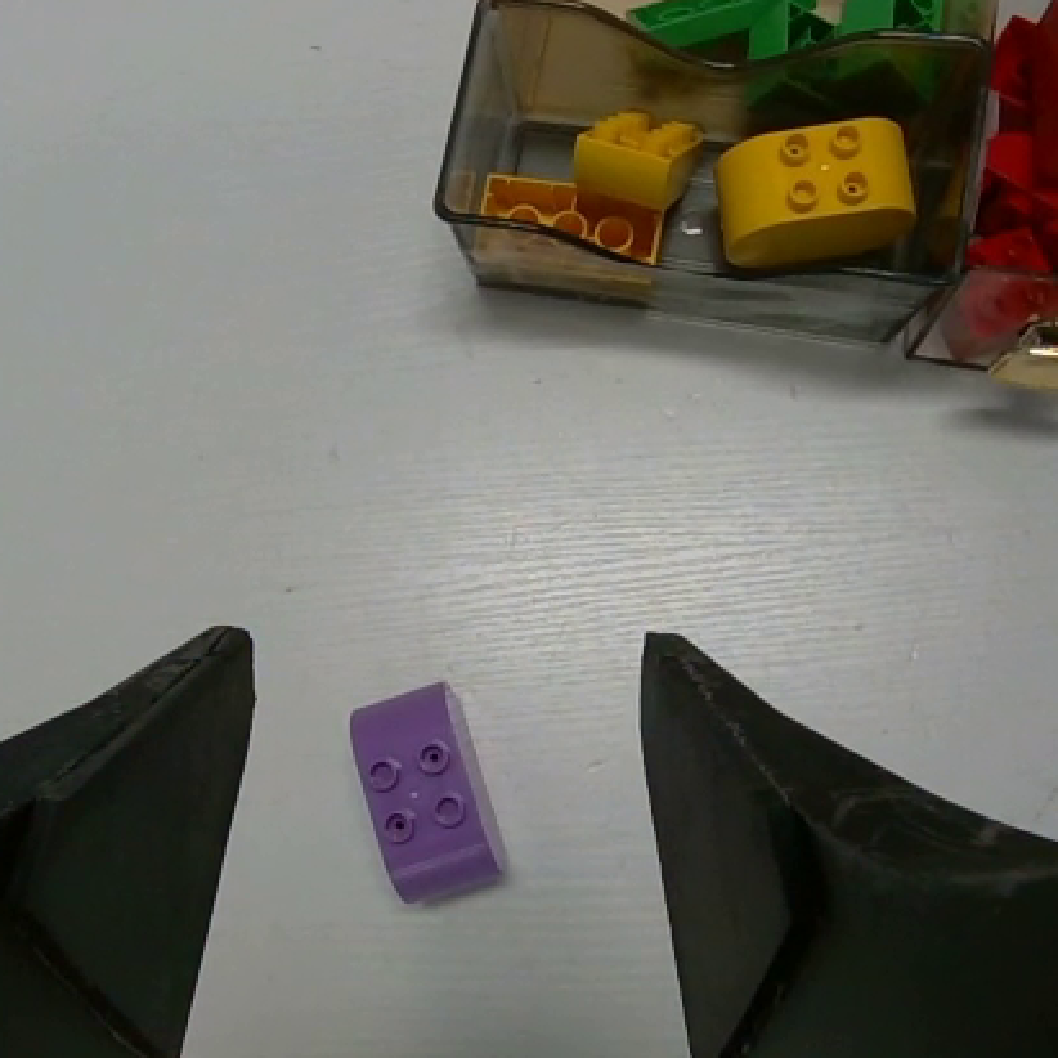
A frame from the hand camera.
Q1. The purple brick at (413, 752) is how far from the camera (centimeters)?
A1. approximately 30.4 centimeters

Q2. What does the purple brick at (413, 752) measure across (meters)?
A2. approximately 0.034 meters

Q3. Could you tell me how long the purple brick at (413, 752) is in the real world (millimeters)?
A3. approximately 61 millimeters

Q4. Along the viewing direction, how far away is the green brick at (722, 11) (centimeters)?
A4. approximately 36.2 centimeters

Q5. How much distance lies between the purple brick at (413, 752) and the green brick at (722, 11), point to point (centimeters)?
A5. approximately 28.3 centimeters

